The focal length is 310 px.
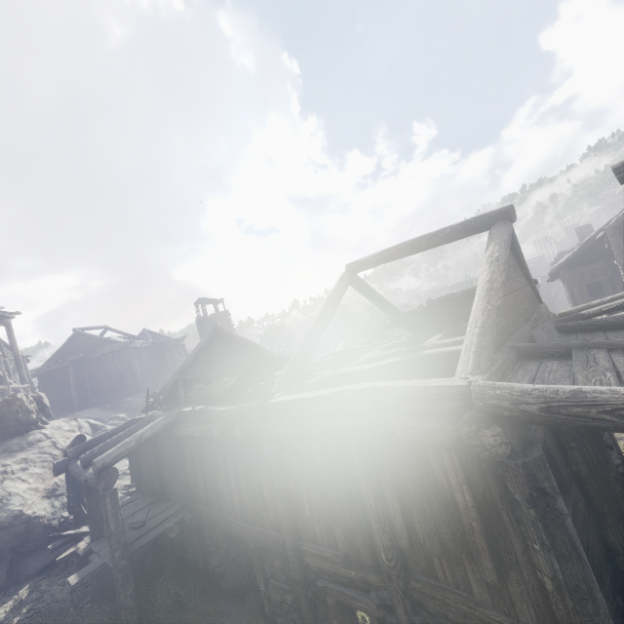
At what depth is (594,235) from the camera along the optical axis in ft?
61.4

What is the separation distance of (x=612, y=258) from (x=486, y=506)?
20812mm

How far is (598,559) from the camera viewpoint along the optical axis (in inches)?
180

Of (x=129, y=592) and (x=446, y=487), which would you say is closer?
(x=446, y=487)

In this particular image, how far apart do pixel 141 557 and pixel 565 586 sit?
12.2 meters

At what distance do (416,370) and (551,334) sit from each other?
8.50 feet

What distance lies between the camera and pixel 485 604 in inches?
162

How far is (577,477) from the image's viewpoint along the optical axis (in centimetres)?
528

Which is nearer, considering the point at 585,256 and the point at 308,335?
the point at 308,335

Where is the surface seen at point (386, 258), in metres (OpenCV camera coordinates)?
(2.32, -1.65, 9.69)

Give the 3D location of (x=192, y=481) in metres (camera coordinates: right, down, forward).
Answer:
(-3.69, 5.22, 9.63)

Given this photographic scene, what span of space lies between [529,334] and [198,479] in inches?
380

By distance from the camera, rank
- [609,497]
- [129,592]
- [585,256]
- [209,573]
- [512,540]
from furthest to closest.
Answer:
[585,256] > [209,573] > [129,592] > [609,497] > [512,540]

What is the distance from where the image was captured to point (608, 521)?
5113 millimetres

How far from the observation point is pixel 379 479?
16.5 feet

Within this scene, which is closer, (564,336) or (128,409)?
(564,336)

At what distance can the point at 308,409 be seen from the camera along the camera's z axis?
19.8ft

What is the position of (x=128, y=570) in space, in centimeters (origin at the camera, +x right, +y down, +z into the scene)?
(-477, 672, 810)

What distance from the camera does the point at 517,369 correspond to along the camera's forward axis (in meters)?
4.77

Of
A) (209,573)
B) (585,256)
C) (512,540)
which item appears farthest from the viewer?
(585,256)

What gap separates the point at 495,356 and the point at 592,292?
25.0 meters

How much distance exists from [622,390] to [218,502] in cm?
913

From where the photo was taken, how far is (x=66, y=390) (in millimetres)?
31938
